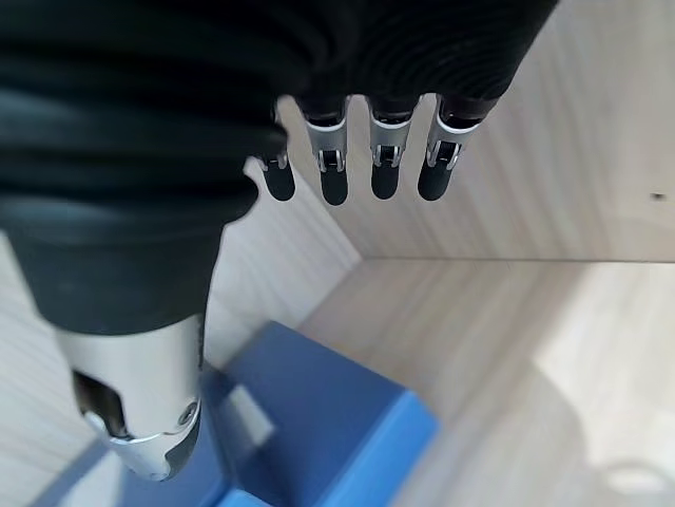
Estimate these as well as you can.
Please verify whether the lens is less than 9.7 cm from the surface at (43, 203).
yes
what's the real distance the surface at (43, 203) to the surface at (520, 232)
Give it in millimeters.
approximately 297 mm
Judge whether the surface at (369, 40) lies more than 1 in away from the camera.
yes
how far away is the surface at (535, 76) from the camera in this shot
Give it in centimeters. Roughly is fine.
approximately 17 cm
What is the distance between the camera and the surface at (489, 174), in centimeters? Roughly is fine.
approximately 24 cm
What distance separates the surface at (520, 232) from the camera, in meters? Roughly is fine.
approximately 0.27 m
